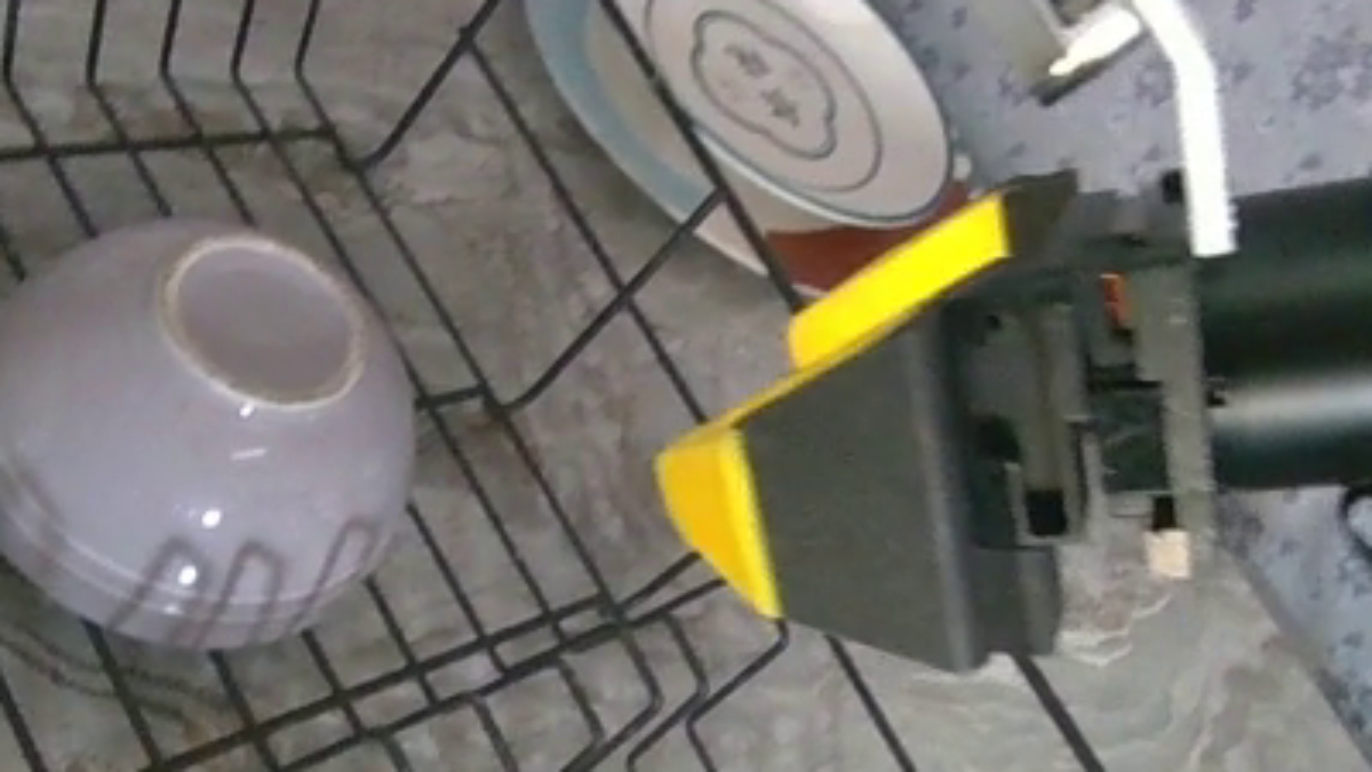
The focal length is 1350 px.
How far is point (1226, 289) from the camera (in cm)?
23.5
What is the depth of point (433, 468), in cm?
44.6
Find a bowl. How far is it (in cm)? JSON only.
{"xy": [190, 406], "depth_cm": 30.3}
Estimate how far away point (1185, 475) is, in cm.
22.2
